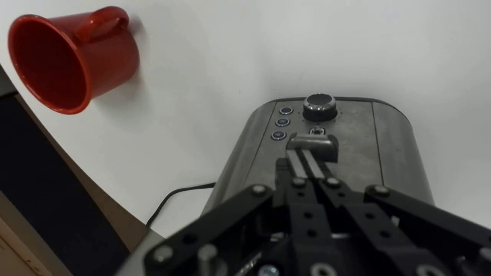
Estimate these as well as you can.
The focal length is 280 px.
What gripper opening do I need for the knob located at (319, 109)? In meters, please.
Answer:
0.026 meters
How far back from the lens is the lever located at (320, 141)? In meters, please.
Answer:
0.183 meters
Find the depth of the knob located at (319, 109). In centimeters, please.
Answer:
22.4 centimeters
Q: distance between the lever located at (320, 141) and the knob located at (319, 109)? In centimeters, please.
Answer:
5.0 centimeters
